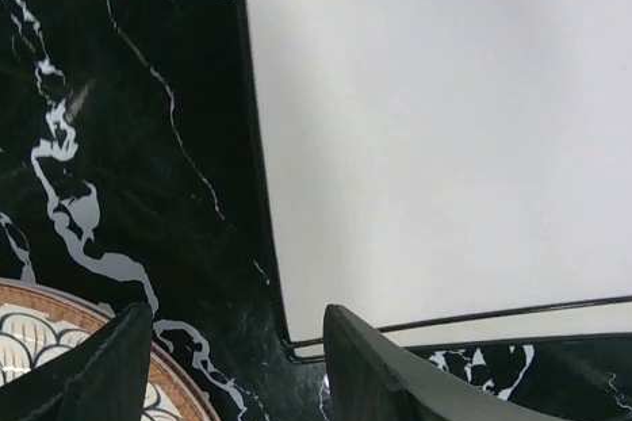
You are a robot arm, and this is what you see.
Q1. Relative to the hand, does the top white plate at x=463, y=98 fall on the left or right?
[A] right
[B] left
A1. [A]

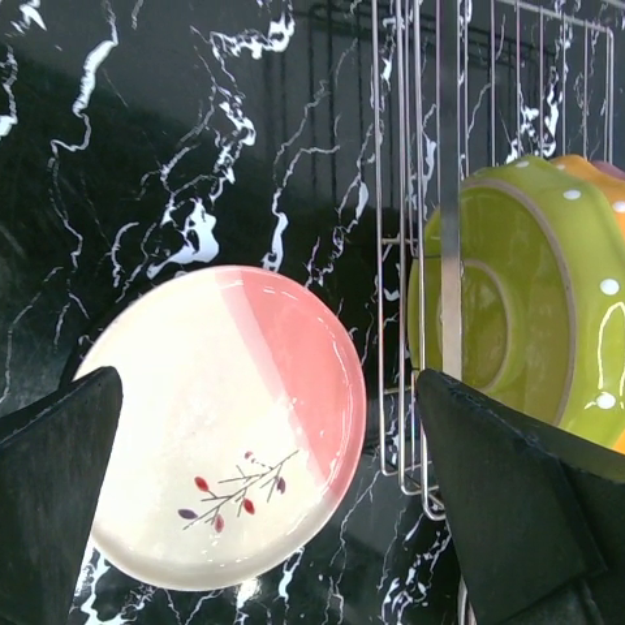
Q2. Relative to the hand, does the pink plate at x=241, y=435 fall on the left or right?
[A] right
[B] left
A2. [B]

